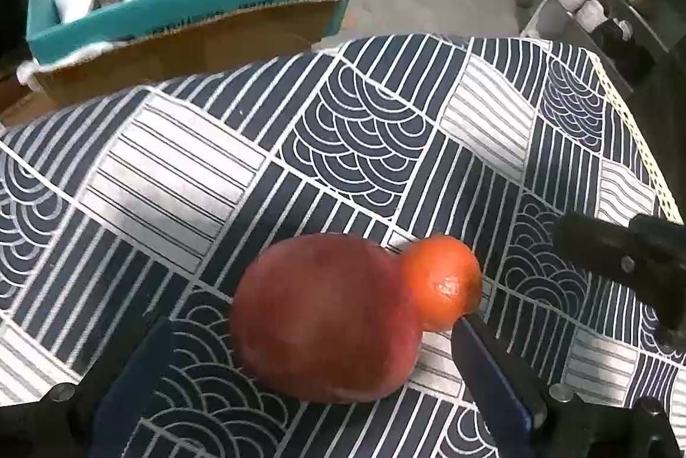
<question>Would a person facing the camera see the red apple to the right of the small orange at 440,269?
1. yes
2. no</question>
<answer>1</answer>
<question>A vertical partition drawn in the image halfway between the red apple and the small orange at 440,269 splits the picture in two. Which part holds the small orange at 440,269: left or right?
1. right
2. left</question>
<answer>1</answer>
